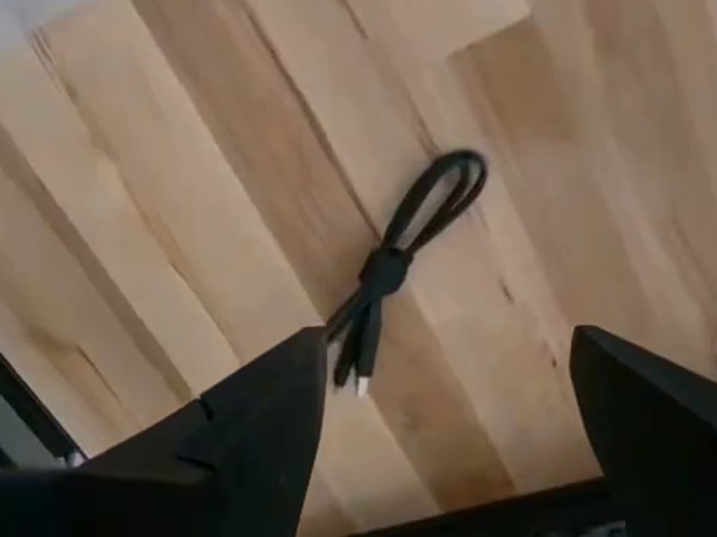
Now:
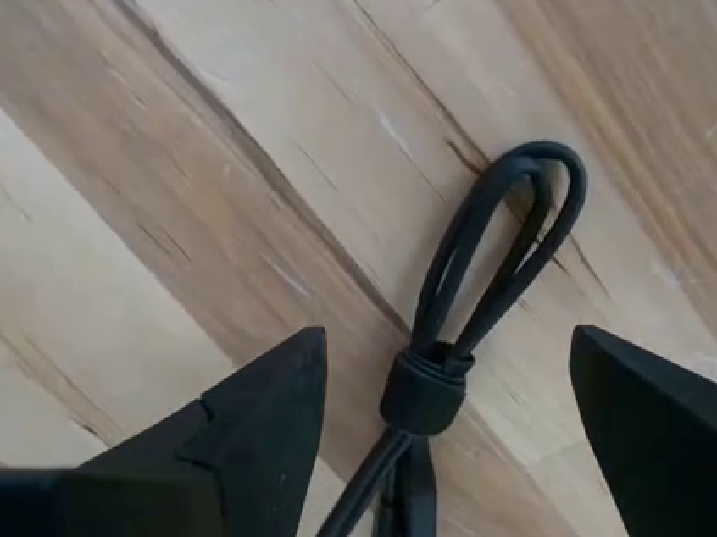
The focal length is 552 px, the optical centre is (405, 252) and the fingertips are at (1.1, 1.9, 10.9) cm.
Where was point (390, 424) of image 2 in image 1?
[362, 284]
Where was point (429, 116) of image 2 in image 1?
[411, 121]
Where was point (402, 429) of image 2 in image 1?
[368, 289]
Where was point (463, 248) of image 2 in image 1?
[417, 198]
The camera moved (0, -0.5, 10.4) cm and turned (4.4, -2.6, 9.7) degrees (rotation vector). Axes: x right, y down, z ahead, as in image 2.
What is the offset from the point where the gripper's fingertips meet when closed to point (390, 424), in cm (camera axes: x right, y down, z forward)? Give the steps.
Same point in image 1: (362, 284)
Lens distortion: small
With the camera's turn undone = (362, 284) rotated by (-4.4, 2.6, -9.7) degrees = (396, 331)
Parallax in y = 331 - 424 = -93 px
Pixels from centre = 331 - 252 = 79 px
Depth = (focal length * move down - pixels from centre * move ahead) / parallax = (552 * (-0.5) - 79 * 10.4) / (-93) = (-276 - 821.6) / (-93) = -1097.6 / (-93) = 11.8 cm
Right of the camera = (x - centre x) * depth / focal length = (390 - 405) * 11.8 / 552 = -0.3 cm
Down from the camera = (y - centre y) * depth / focal length = (424 - 252) * 11.8 / 552 = 3.7 cm
Offset = (right, down, depth) - fingertips = (-0.3, 3.7, 11.8) - (1.1, 1.9, 10.9) = (-1.4, 1.8, 0.9) cm
Between the fingers? no
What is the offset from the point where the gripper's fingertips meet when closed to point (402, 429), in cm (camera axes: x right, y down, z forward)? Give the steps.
Same point in image 1: (368, 289)
Lens distortion: small
With the camera's turn undone = (368, 289) rotated by (-4.4, 2.6, -9.7) degrees = (403, 335)
Parallax in y = 335 - 429 = -94 px
Pixels from centre = 335 - 252 = 83 px
Depth = (focal length * move down - pixels from centre * move ahead) / parallax = (552 * (-0.5) - 83 * 10.4) / (-94) = (-276 - 863.2) / (-94) = -1139.2 / (-94) = 12.1 cm
Right of the camera = (x - centre x) * depth / focal length = (402 - 405) * 12.1 / 552 = -0.1 cm
Down from the camera = (y - centre y) * depth / focal length = (429 - 252) * 12.1 / 552 = 3.9 cm
Offset = (right, down, depth) - fingertips = (-0.1, 3.9, 12.1) - (1.1, 1.9, 10.9) = (-1.2, 2.0, 1.2) cm
Between the fingers? no
